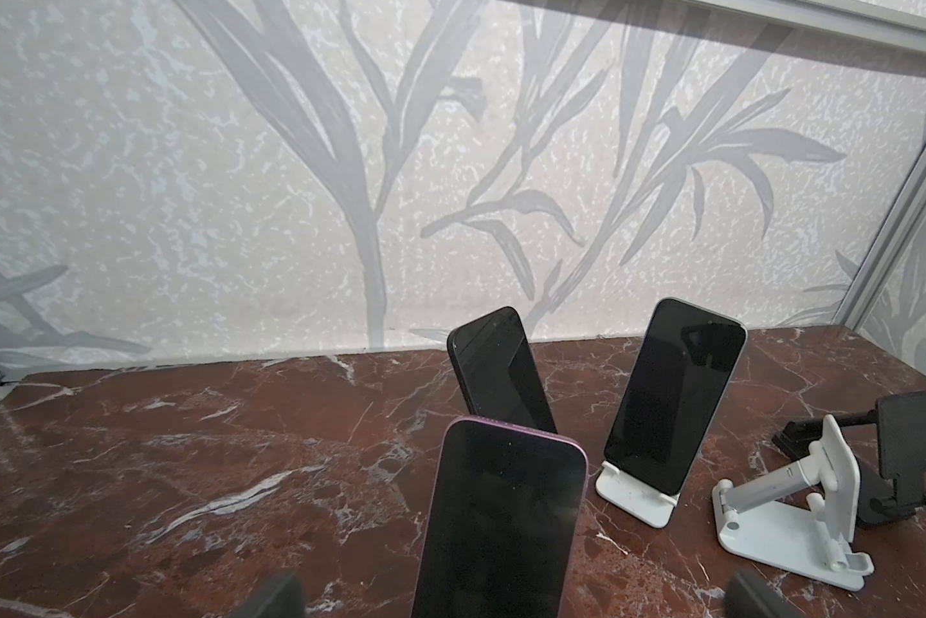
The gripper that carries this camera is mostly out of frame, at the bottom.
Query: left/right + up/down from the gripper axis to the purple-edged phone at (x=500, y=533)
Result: Left: 0.007 metres and down: 0.079 metres
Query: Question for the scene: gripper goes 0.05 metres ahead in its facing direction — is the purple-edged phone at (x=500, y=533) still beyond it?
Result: Yes
